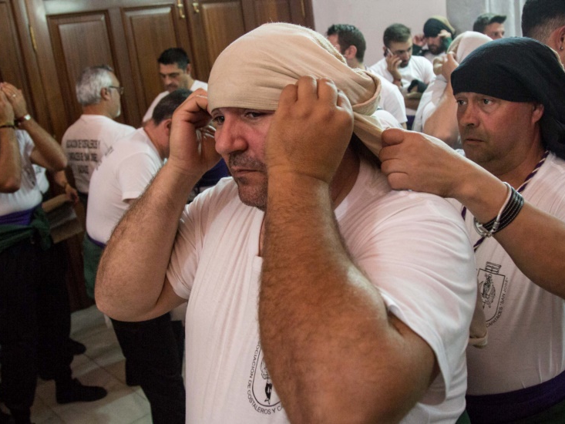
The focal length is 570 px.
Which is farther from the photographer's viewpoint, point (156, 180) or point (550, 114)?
point (550, 114)

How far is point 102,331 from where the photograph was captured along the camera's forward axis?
4.02m

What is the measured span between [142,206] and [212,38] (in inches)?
139

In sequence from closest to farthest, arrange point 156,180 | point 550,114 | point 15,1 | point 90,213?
point 156,180 → point 550,114 → point 90,213 → point 15,1

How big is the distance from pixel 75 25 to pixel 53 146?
116 cm

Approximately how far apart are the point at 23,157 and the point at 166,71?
1212mm

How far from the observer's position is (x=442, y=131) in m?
2.42

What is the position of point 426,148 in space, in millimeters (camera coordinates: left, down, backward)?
(-251, -111, -1007)

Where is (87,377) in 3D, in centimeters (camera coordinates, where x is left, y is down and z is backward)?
(118, 100, -341)

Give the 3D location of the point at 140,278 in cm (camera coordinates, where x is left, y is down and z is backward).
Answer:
(30, 14, -118)

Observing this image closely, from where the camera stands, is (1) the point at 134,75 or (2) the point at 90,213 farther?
(1) the point at 134,75

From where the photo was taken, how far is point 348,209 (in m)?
1.05

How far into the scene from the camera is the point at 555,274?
1.12 meters

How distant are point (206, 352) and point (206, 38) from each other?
3.77m

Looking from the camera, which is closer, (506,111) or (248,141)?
(248,141)

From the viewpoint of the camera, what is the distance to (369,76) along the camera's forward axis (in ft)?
3.56

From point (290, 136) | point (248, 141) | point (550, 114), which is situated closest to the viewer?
point (290, 136)

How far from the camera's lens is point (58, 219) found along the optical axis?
3404 mm

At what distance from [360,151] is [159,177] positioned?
0.44 m

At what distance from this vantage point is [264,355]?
0.82 meters

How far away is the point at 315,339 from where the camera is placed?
751 mm

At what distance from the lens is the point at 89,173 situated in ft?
11.7

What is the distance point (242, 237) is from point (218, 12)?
3.75 m
